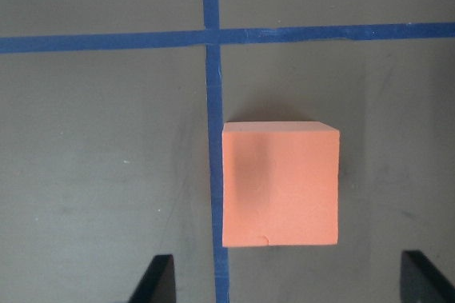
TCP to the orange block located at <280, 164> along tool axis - 3 cm
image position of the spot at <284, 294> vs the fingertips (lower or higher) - lower
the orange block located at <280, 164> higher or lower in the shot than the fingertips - higher
